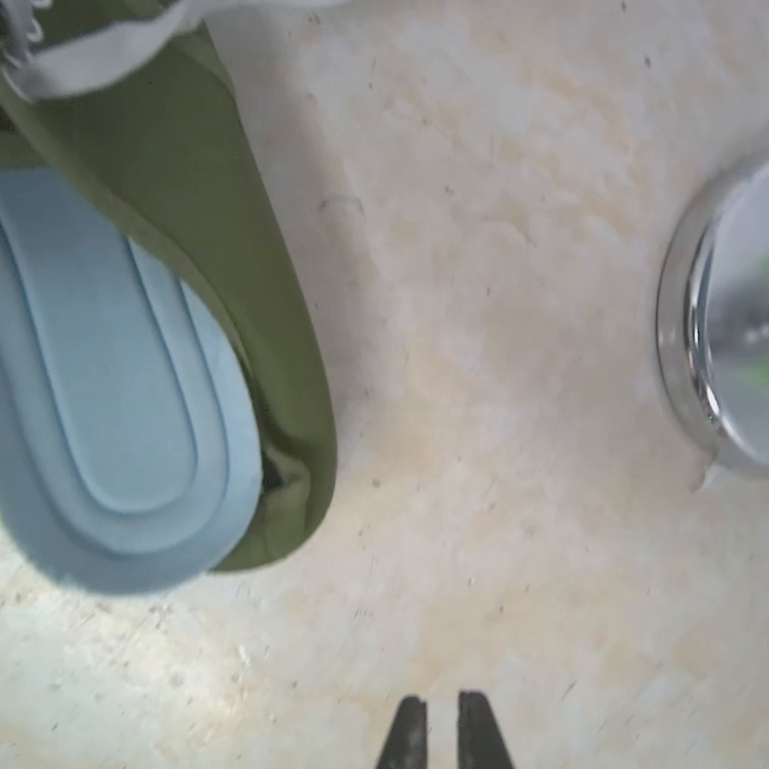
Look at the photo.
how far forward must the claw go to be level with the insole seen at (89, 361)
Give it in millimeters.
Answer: 74
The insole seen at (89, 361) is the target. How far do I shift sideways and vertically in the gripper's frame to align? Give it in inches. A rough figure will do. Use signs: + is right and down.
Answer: -4, -1
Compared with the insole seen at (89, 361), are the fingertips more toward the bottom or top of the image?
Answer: bottom
